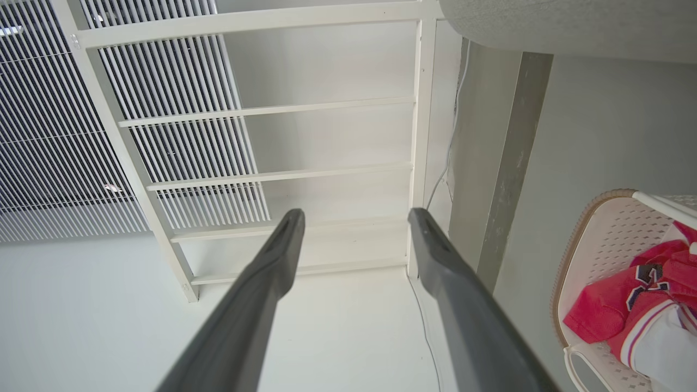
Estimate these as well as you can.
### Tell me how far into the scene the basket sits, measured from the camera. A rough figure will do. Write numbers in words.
three hundred fifty-nine millimetres

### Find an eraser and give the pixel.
can't see any eraser

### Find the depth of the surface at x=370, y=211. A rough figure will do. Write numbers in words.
one thousand one hundred forty-five millimetres

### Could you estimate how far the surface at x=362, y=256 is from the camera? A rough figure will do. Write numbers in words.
one thousand forty-three millimetres

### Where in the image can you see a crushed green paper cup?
crushed green paper cup not visible

